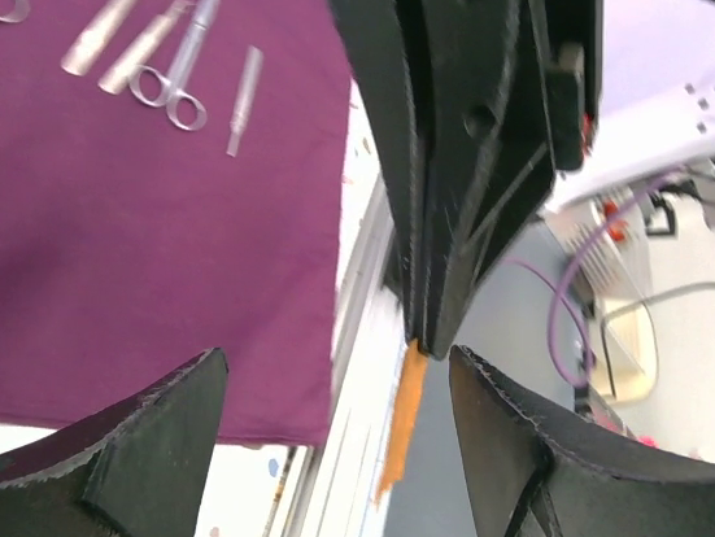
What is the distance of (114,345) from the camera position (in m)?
0.31

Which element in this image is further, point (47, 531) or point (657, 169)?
point (657, 169)

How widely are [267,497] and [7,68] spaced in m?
0.33

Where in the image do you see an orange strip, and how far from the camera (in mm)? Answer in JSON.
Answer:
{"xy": [400, 436], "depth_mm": 175}

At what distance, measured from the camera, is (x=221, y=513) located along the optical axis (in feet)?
1.11

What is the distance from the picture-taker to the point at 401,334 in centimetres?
53.6

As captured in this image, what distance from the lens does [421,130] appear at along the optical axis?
143 millimetres

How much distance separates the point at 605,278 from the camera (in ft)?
3.44

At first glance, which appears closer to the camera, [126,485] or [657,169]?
[126,485]

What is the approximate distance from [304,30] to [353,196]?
7.21 inches

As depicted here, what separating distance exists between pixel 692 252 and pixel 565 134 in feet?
7.83

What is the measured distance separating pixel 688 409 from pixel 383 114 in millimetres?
2036

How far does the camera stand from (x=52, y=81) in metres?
0.32

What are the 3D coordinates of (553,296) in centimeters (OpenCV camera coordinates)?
(35.3, 5.0, 90.3)

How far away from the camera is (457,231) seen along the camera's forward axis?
0.15 m

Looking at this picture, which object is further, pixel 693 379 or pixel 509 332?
pixel 693 379

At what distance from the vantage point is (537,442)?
3.10 inches

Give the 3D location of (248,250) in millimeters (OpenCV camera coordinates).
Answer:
(-87, -14, 408)
